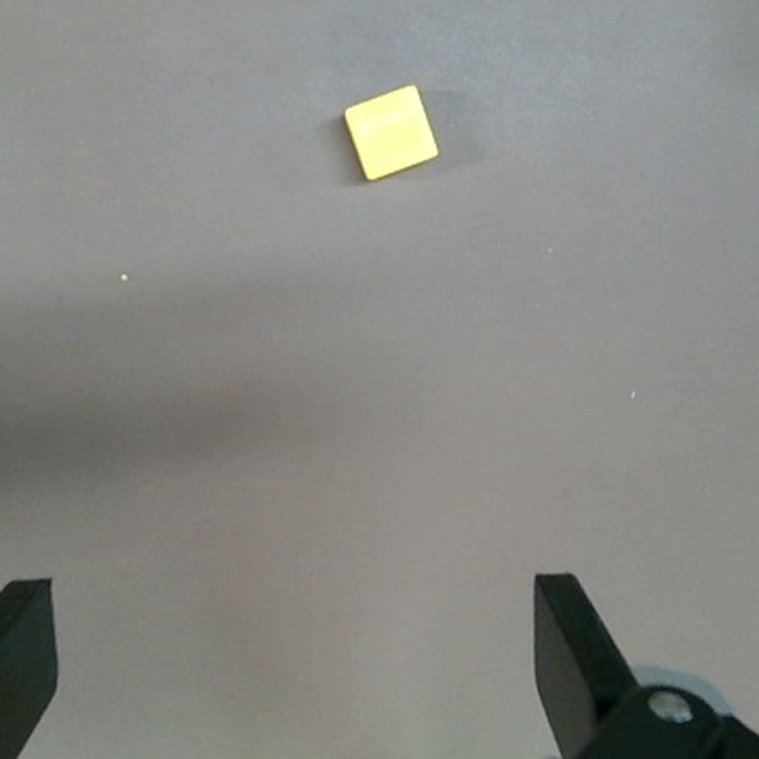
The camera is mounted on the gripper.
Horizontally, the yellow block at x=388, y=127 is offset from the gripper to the right.
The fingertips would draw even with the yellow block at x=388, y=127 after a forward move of 400 mm.
